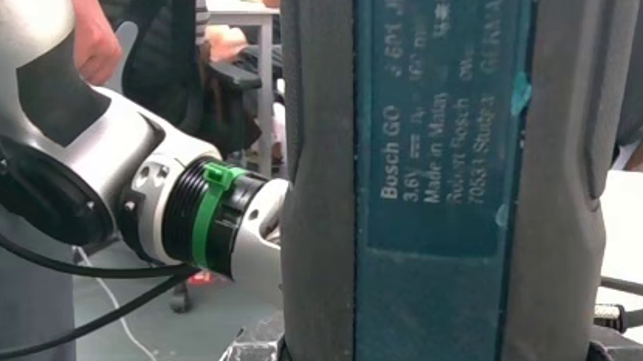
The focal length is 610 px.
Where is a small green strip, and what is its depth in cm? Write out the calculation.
Pixel: (220, 177)
Opposite edges: (192, 253), (226, 166)
Size in pixels = √((226 − 192)² + (253 − 166)²) = 93 px
True size ≈ 4.4 cm
Depth = focal length × true size / size in pixels = 610 × 4.4 / 93 = 28.9 cm
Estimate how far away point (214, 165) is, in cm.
28.6
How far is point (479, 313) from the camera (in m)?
0.06
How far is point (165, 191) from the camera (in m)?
0.28
